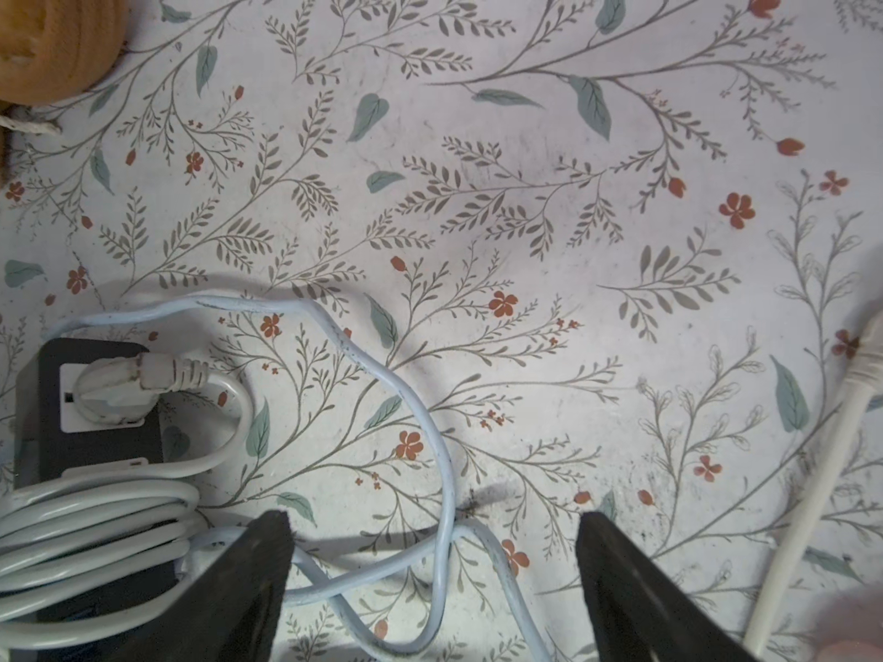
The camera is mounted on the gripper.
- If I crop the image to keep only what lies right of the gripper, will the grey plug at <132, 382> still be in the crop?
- no
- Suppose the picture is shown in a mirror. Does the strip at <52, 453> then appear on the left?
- no
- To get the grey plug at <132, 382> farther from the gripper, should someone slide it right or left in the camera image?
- left
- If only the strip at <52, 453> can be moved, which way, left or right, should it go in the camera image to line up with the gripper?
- right
